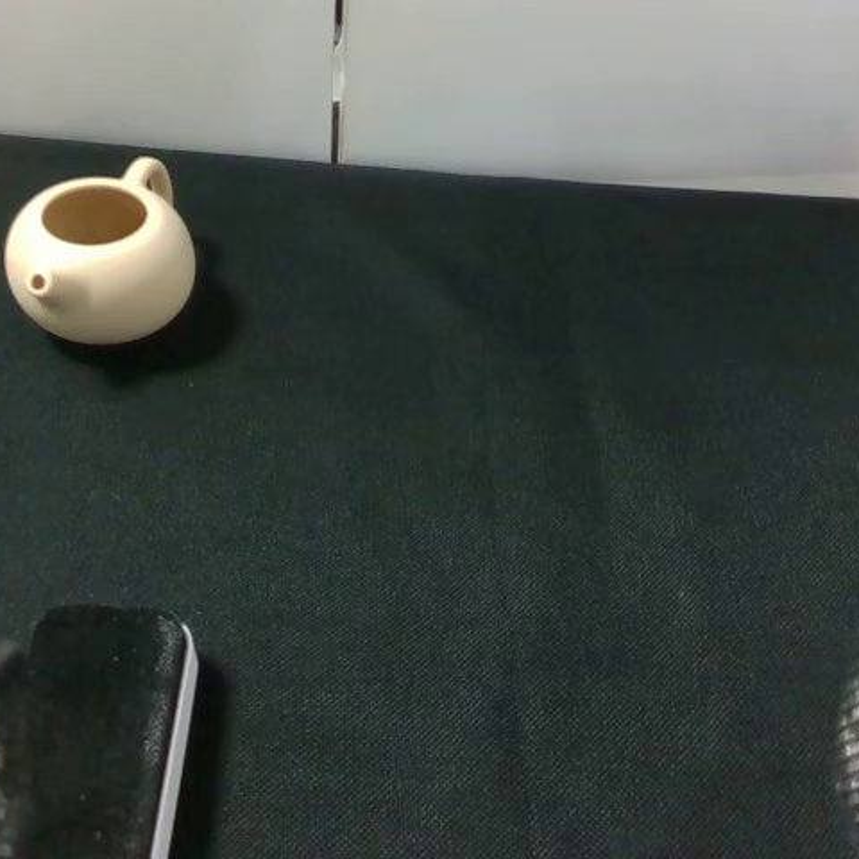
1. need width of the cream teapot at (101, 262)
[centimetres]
around 8.4 centimetres
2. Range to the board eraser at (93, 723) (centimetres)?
around 36.5 centimetres
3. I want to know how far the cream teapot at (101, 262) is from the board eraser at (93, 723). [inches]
around 8.3 inches
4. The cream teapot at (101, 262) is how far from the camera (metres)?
around 0.483 metres
